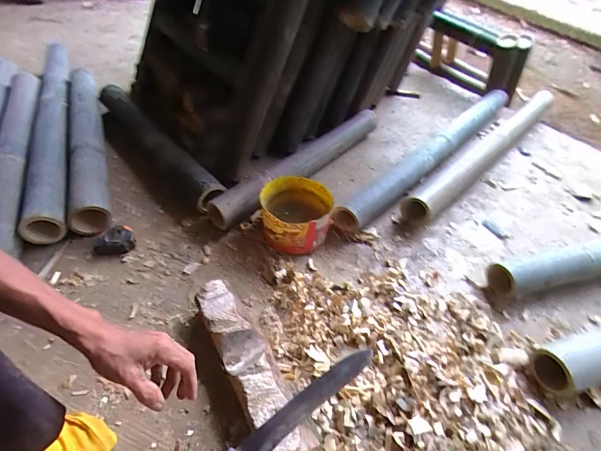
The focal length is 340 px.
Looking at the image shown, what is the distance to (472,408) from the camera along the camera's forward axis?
50.1 cm

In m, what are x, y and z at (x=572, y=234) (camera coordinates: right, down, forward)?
(0.630, 0.021, 0.789)

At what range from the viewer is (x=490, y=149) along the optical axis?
904 mm

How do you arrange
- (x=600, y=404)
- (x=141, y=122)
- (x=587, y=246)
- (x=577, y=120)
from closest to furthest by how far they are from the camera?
1. (x=600, y=404)
2. (x=587, y=246)
3. (x=141, y=122)
4. (x=577, y=120)

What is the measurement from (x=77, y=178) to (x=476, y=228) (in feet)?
2.96

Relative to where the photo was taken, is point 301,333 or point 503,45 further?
point 503,45

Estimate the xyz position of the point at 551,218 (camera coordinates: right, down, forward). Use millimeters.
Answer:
(600, -16, 812)

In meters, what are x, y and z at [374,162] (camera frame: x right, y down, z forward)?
(0.204, -0.173, 0.941)

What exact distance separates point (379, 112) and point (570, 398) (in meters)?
0.87

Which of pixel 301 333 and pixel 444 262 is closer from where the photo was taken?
pixel 301 333

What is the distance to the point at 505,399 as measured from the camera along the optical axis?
531mm

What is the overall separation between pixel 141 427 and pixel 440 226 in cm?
69.0

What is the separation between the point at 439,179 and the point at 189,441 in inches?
28.33

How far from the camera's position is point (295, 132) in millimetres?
1127

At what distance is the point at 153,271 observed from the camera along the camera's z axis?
688 millimetres

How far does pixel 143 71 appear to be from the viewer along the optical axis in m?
1.18

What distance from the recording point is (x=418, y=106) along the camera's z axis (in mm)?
1085

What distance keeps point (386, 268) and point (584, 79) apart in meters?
1.41

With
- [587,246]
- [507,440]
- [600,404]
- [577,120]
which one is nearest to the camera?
[507,440]

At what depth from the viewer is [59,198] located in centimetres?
71.0

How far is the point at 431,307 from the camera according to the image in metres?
0.65

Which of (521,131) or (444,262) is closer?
(444,262)

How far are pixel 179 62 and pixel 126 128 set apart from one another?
0.825 ft
